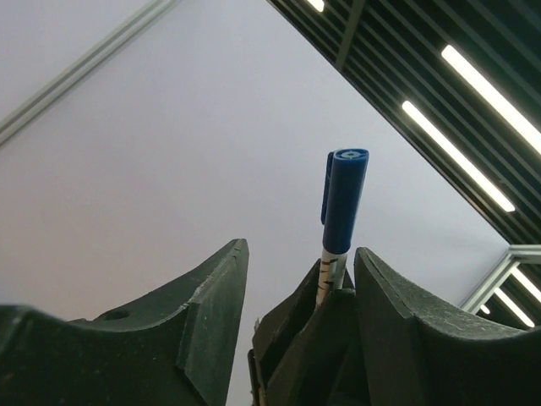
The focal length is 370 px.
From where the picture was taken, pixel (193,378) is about 0.078 metres away.
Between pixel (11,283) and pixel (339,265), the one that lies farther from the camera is pixel (11,283).
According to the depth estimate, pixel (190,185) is 0.851 metres from the camera.
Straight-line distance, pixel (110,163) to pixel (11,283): 0.332 metres.
